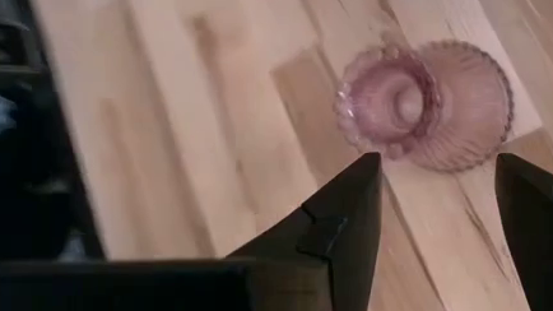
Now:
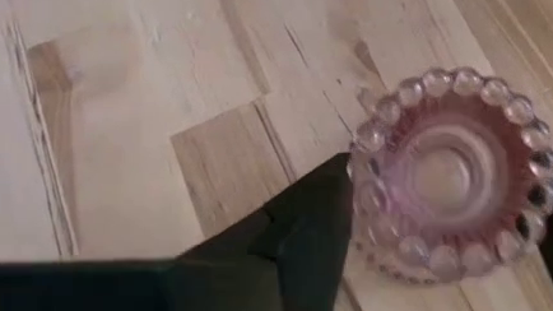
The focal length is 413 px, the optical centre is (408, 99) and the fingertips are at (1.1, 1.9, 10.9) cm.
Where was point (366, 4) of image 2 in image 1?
out of view
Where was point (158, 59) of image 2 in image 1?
[258, 20]
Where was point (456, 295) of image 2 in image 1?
[455, 184]
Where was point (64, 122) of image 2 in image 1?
[215, 66]
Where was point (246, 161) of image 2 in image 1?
[314, 84]
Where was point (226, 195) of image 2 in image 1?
[305, 107]
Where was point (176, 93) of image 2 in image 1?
[270, 42]
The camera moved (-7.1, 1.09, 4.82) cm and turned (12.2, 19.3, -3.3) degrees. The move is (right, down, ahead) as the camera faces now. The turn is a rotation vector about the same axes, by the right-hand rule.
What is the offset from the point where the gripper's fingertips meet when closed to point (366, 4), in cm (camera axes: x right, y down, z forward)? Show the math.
Match in image 1: out of view, so can't triangulate
Estimated depth ≈ 18.2 cm
Right of the camera = (x - centre x) * depth / focal length = (366 - 408) * 18.2 / 413 = -1.9 cm
Down from the camera = (y - centre y) * depth / focal length = (4 - 99) * 18.2 / 413 = -4.2 cm
Offset = (right, down, depth) - fingertips = (-1.9, -4.2, 18.2) - (1.1, 1.9, 10.9) = (-3.0, -6.1, 7.3) cm
Between the fingers? no
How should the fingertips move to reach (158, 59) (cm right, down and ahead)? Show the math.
Match in image 1: (258, 20)
Lens distortion: small
Without the rotation = (258, 20) rotated by (-12.2, -19.3, 3.3) degrees = (80, 88)
Disparity in x = 80 - 158 = -78 px
Pixels from centre = 80 - 408 = -328 px
Depth = (focal length * move right - pixels from centre * move ahead) / disparity = (413 * (-7.1) - (-328) * 4.82) / (-78) = (-2932.3 - (-1580.96)) / (-78) = -1351.34 / (-78) = 17.3 cm
Right of the camera = (x - centre x) * depth / focal length = (158 - 408) * 17.3 / 413 = -10.5 cm
Down from the camera = (y - centre y) * depth / focal length = (59 - 99) * 17.3 / 413 = -1.7 cm
Offset = (right, down, depth) - fingertips = (-10.5, -1.7, 17.3) - (1.1, 1.9, 10.9) = (-11.6, -3.6, 6.4) cm
Between the fingers? no
